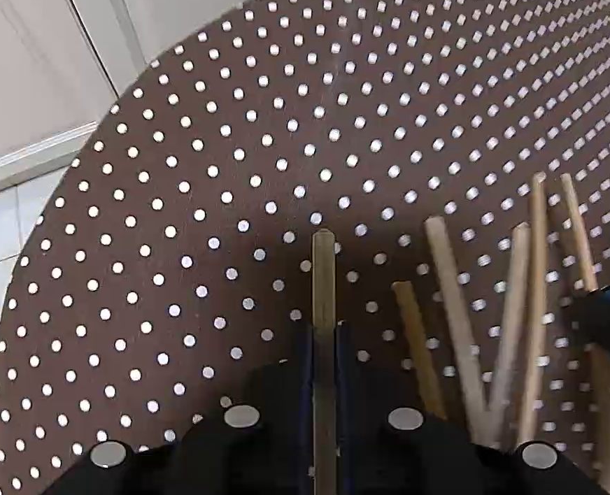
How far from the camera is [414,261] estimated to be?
0.494ft

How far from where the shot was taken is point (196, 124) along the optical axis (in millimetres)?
156

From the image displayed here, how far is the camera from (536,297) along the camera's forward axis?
14.8 centimetres

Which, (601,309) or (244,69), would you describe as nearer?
(601,309)

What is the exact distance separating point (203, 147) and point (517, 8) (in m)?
0.182

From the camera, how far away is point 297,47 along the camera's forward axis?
168mm

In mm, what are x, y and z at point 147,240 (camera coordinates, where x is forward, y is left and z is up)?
(145, 55, 2)

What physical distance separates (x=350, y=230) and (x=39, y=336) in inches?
4.73

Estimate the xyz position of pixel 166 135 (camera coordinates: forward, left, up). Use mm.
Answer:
(154, 53, 42)

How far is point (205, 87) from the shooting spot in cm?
16.0

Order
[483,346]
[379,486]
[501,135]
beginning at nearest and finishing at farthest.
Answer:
[379,486], [483,346], [501,135]

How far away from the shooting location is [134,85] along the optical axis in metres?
0.159

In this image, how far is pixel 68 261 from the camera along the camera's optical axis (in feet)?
0.461

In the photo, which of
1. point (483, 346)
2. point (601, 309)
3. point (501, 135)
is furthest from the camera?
point (501, 135)

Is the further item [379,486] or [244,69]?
[244,69]

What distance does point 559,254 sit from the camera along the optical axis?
15.6cm

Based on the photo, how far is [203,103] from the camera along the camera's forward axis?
0.159 m

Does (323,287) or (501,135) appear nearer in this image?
(323,287)

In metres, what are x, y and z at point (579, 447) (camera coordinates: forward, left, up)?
(0.137, -0.111, -0.084)

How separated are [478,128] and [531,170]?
29 mm

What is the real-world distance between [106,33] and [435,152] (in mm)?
572

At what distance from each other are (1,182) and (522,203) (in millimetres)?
1013

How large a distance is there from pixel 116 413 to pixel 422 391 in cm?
10.5
